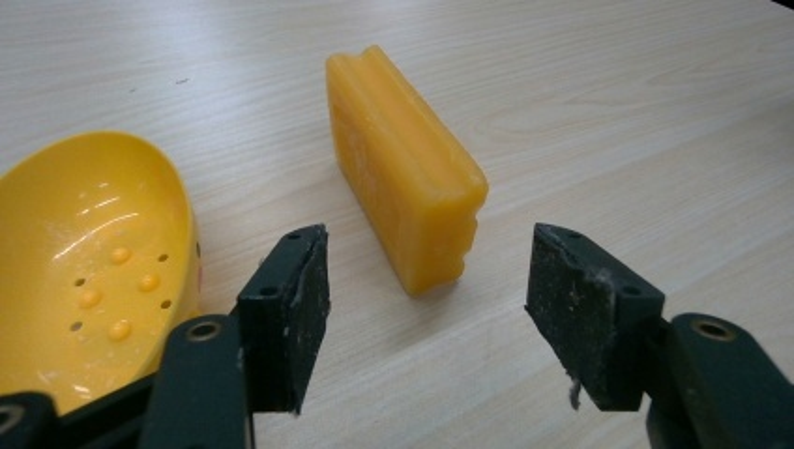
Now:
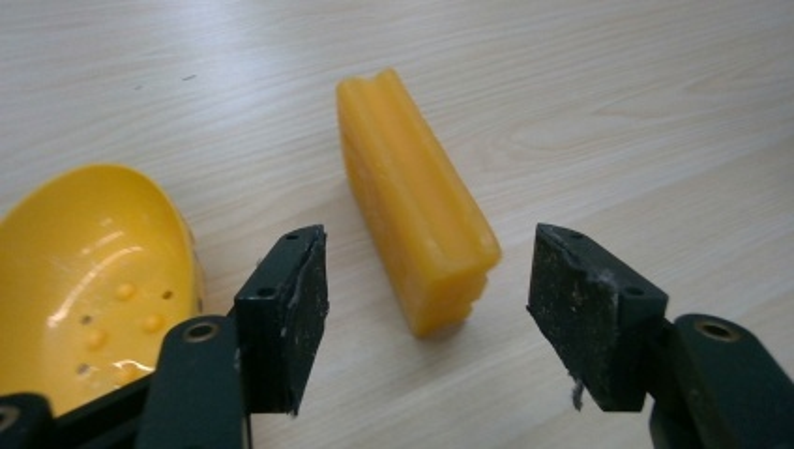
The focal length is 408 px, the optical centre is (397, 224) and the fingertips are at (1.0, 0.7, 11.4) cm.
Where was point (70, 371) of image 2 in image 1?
[64, 328]
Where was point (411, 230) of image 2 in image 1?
[401, 169]
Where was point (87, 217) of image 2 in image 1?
[83, 184]
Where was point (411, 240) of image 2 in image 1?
[402, 178]
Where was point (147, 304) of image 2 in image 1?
[142, 266]
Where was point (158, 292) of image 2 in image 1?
[154, 256]
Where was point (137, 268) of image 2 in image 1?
[133, 233]
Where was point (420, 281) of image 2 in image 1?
[411, 222]
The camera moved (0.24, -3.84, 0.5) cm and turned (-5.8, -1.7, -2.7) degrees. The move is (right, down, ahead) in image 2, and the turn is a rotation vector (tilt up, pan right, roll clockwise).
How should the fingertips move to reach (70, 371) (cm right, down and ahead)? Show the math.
In image 1: (64, 328)
Lens distortion: small
With the camera's turn undone = (64, 328) rotated by (5.8, 1.7, 2.7) degrees = (86, 268)
Shift in y = 268 − 371 = -103 px
Pixels from centre = 268 − 224 = 44 px
Depth = (focal length × move down − pixels from centre × move ahead) / shift = (408 × (-3.84) − 44 × 0.5) / (-103) = (-1566.72 − 22) / (-103) = -1588.72 / (-103) = 15.4 cm
Right of the camera ≈ -12.5 cm
Down from the camera ≈ 5.6 cm
From the fingertips = (right, down, depth) − fingertips = (-12.5, 5.6, 15.4) − (1.0, 0.7, 11.4) = (-13.5, 4.9, 4.0) cm
Between the fingers? no
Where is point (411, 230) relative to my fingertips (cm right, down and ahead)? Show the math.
In image 1: (401, 169)
Lens distortion: small
With the camera's turn undone = (401, 169) rotated by (5.8, 1.7, 2.7) degrees = (417, 127)
Shift in y = 127 − 230 = -103 px
Pixels from centre = 127 − 224 = -97 px
Depth = (focal length × move down − pixels from centre × move ahead) / shift = (408 × (-3.84) − (-97) × 0.5) / (-103) = (-1566.72 − (-48.5)) / (-103) = -1518.22 / (-103) = 14.7 cm
Right of the camera = (x − centre x) × depth / focal length = (411 − 397) × 14.7 / 408 = 0.5 cm
Down from the camera = (y − centre y) × depth / focal length = (230 − 224) × 14.7 / 408 = 0.2 cm
From the fingertips = (right, down, depth) − fingertips = (0.5, 0.2, 14.7) − (1.0, 0.7, 11.4) = (-0.5, -0.5, 3.3) cm
Between the fingers? no
